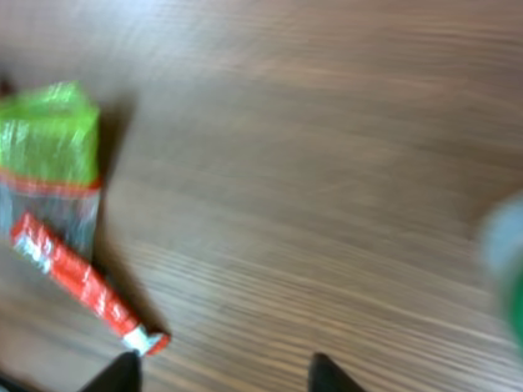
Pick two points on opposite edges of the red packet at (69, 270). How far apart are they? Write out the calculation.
Physical span ≈ 15.2 cm
Edge pixels: (16, 224), (160, 350)
Span in pixels = √((160 - 16)² + (350 - 224)²) = 191 px
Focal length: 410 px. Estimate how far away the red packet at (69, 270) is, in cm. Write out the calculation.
Depth = focal length · physical span / span in pixels = 410 · 15.2 / 191 = 32.6 cm
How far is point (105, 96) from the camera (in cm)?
28.2
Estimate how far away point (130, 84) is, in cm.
27.1
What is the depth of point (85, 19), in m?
0.267
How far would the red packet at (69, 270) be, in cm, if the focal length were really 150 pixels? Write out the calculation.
Depth = focal length · physical span / span in pixels = 150 · 15.2 / 191 = 11.9 cm
